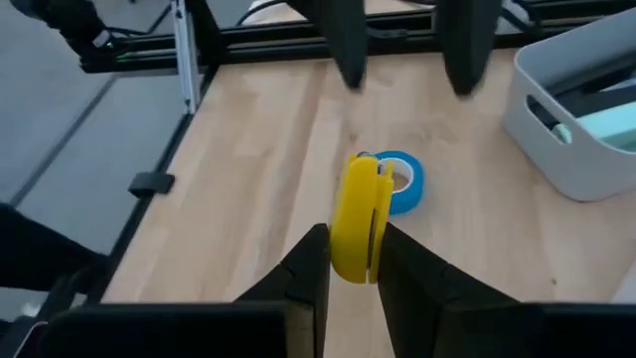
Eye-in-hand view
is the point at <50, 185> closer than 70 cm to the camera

Nope.

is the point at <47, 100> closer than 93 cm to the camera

Nope.

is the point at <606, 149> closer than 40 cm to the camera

Yep.

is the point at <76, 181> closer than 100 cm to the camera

Nope.

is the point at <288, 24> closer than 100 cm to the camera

Yep.

